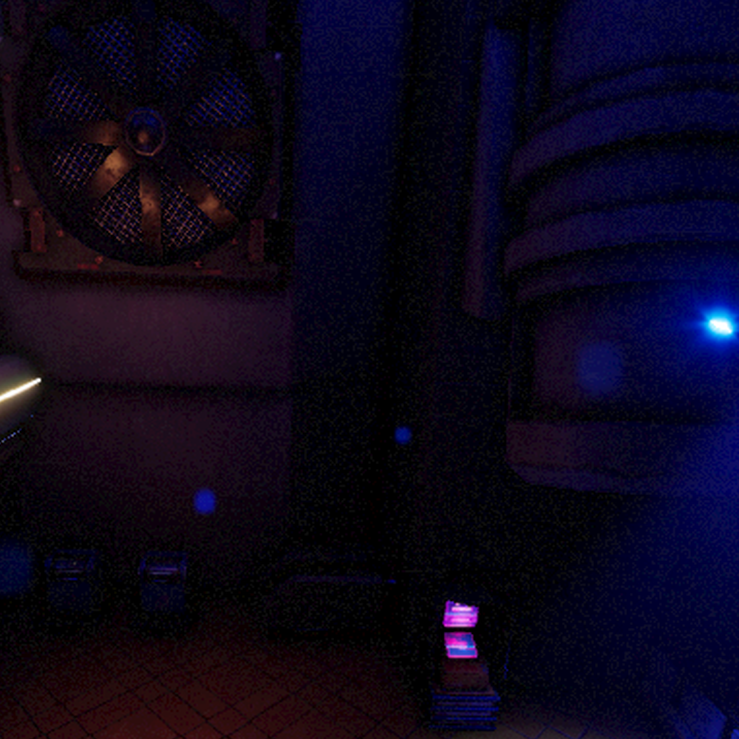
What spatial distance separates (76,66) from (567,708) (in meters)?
11.9

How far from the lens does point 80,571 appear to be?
1014 centimetres

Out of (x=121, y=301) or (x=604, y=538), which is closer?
(x=604, y=538)

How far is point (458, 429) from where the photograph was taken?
8996 mm

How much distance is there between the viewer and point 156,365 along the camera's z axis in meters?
10.7

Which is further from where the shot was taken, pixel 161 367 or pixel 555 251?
pixel 161 367

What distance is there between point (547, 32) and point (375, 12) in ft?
15.4

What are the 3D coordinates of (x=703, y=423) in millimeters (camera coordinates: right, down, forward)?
(3111, 576, 6122)

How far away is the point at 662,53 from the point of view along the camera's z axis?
6.72 m

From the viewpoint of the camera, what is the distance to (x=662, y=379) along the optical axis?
20.9 ft

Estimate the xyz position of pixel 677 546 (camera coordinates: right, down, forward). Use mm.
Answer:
(4648, 2759, 9547)

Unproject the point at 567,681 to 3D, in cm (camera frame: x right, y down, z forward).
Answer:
(314, 503, 955)

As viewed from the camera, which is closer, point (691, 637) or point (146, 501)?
point (691, 637)

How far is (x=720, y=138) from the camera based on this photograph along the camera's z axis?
252 inches

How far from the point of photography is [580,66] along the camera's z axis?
719 cm

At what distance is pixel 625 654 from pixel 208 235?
937cm

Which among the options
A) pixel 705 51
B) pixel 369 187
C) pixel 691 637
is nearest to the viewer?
pixel 705 51

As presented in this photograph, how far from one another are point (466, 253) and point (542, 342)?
6.16 feet

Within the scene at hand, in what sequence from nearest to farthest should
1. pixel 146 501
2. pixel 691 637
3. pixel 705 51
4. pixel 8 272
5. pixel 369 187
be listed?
pixel 705 51, pixel 691 637, pixel 8 272, pixel 146 501, pixel 369 187

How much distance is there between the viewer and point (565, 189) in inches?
275

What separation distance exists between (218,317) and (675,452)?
7416 millimetres

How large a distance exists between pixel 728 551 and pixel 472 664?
4372mm

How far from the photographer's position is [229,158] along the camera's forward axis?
391 inches
